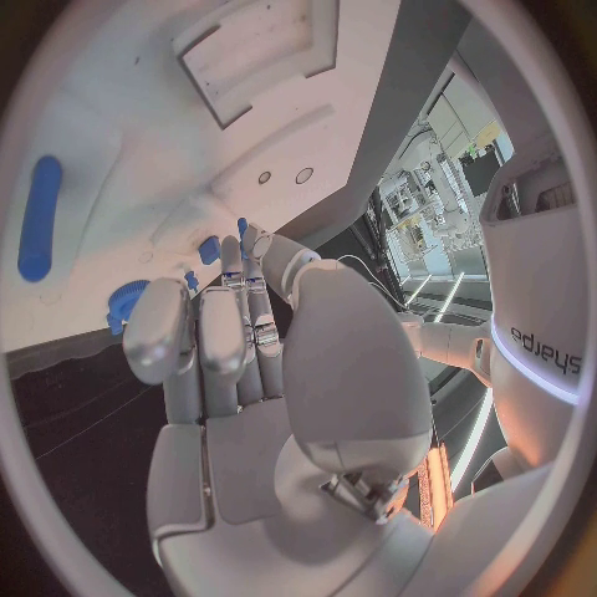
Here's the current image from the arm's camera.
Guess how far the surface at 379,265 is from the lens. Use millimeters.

640mm

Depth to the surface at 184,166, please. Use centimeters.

8.3cm

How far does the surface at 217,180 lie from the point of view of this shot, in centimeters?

11.1cm

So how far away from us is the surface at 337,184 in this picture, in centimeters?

24.2cm

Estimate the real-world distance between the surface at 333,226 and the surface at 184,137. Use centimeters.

47.6cm

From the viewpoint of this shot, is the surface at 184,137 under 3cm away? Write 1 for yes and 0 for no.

0

